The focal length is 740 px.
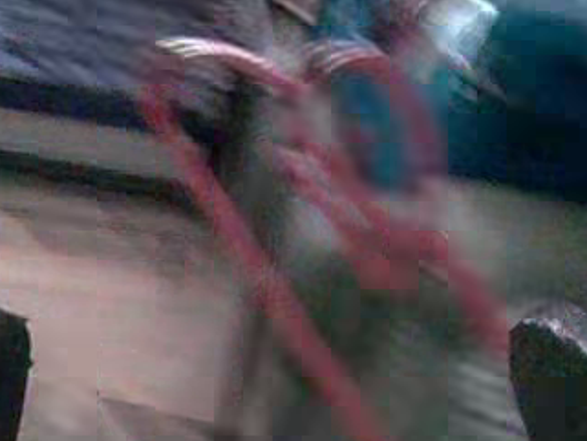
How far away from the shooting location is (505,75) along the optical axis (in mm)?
682

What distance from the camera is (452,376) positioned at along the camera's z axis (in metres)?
0.55

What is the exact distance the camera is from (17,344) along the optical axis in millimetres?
91

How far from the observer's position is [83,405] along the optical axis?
1025 millimetres

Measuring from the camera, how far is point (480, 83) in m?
0.69

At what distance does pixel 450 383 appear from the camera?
54.4cm

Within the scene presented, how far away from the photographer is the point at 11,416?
88mm

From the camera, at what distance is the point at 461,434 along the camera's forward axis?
503mm
